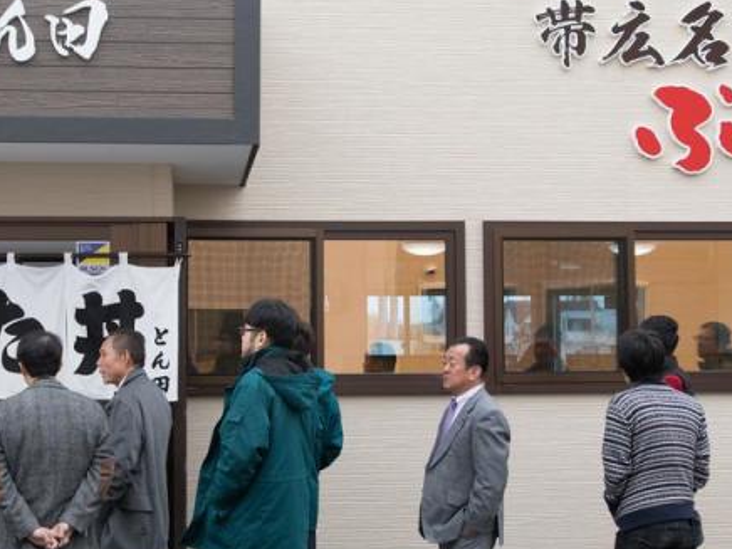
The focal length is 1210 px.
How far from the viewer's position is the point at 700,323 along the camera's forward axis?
334 inches

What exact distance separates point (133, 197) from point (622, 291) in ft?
11.1

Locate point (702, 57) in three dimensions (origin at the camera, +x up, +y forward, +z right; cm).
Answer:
(149, 850, 231)

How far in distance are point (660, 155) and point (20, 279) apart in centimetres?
437

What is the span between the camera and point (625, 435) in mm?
6138

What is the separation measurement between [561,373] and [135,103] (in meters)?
3.55

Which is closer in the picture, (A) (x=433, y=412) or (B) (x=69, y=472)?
(B) (x=69, y=472)

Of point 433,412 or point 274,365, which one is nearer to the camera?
point 274,365

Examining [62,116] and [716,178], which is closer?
[62,116]

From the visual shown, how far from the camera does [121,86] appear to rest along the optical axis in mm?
6339

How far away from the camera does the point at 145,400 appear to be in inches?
252

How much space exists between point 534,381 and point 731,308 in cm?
150

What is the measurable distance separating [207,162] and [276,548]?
7.99ft

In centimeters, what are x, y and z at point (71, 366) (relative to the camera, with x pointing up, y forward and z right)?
(-54, 695, -171)

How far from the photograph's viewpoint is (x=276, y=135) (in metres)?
8.07

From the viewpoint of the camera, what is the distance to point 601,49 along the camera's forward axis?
331 inches

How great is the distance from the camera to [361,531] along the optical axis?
803 cm

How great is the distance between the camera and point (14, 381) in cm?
680

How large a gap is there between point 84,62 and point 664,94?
13.5ft

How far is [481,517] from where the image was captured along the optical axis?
20.1 ft

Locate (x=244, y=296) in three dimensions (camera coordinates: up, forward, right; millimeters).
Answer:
(-145, 8036, -813)
